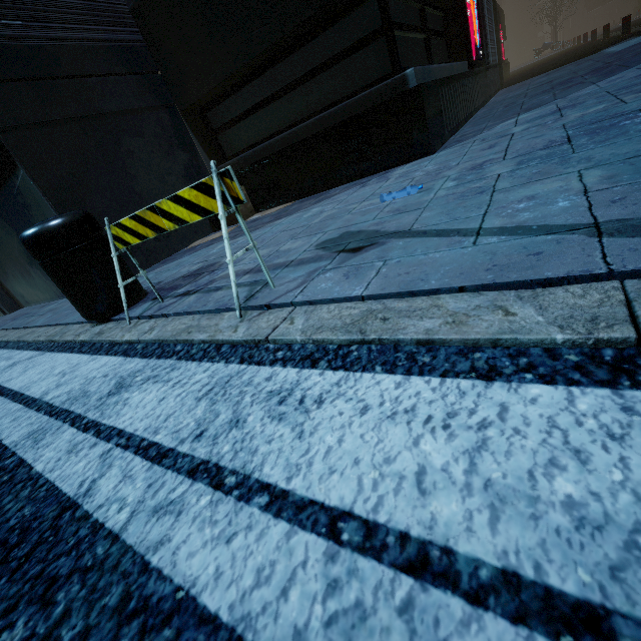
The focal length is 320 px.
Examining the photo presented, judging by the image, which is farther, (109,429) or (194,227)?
(194,227)

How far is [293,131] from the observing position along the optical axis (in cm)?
495

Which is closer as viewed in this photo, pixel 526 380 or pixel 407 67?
pixel 526 380

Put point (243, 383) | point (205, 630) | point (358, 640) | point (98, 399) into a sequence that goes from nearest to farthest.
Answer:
point (358, 640), point (205, 630), point (243, 383), point (98, 399)

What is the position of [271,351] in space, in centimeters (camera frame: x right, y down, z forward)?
(-22, 14, 146)

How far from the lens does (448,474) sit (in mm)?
673

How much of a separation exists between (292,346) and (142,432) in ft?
2.21

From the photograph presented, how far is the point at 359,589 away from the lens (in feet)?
1.84

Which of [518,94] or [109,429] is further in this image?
[518,94]

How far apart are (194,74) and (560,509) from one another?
266 inches

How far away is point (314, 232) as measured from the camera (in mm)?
2861

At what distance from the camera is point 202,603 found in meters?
0.64

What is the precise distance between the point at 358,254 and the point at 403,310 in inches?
30.2

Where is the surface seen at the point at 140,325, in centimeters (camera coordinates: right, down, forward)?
(-141, 4, 251)

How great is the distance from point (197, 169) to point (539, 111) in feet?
17.7

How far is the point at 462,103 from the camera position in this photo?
5828mm

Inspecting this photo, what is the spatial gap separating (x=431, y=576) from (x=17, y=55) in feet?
21.0

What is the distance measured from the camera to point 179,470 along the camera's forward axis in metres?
0.98

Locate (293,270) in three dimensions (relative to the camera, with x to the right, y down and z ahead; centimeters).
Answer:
(-18, -33, 212)

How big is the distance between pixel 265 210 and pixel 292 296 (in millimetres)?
4696

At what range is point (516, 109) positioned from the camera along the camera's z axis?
197 inches

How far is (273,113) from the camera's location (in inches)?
214

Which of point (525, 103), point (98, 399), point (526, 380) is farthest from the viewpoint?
point (525, 103)
